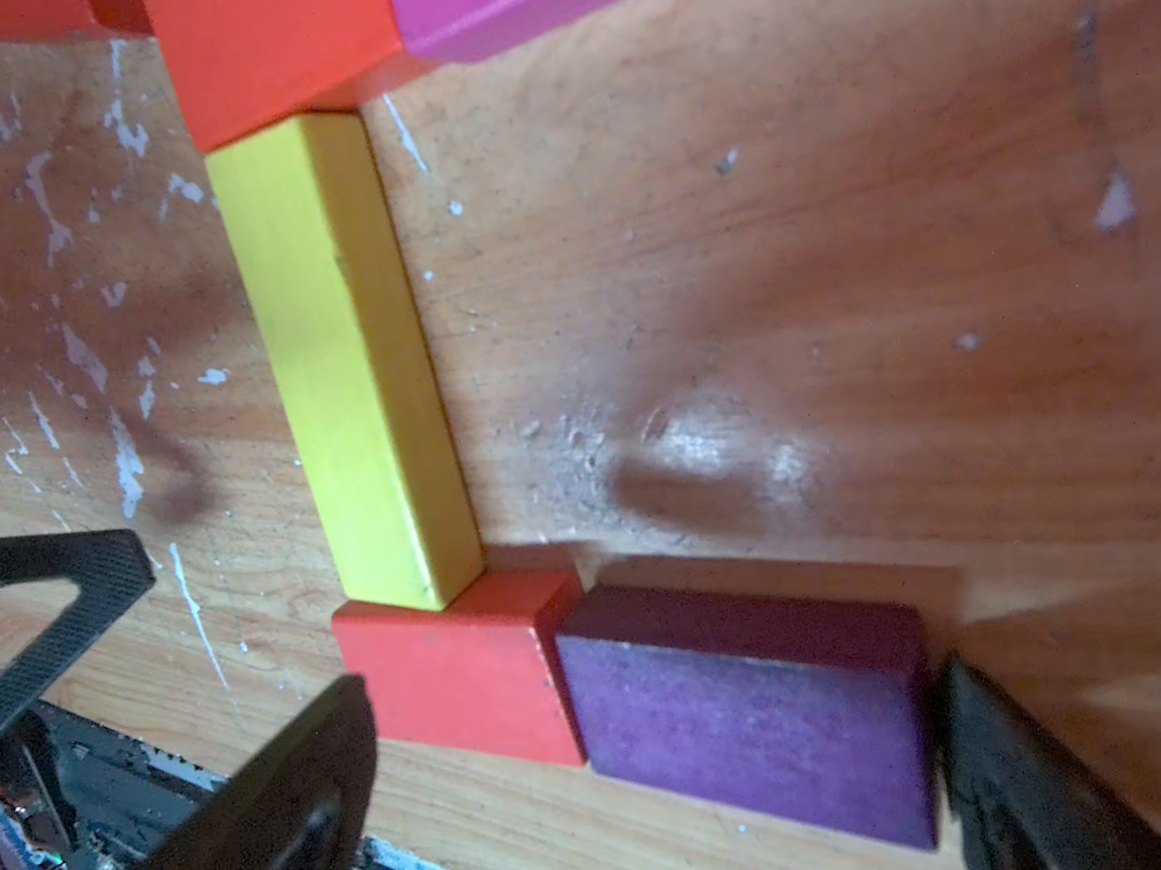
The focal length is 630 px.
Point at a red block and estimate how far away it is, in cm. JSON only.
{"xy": [460, 671], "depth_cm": 12.3}
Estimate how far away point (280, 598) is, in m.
0.178
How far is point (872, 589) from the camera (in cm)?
9.8
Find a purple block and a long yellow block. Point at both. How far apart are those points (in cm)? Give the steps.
Purple block: at (747, 702), depth ≈ 9.7 cm
Long yellow block: at (296, 181), depth ≈ 11.1 cm
Offset in the image plane ≈ 11.0 cm
Depth offset = 11.1 − 9.7 = 1.4 cm
Distance = √(offset in the image plane² + depth offset²) = √(11.0² + 1.4²) = 11.1 cm
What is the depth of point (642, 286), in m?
0.102
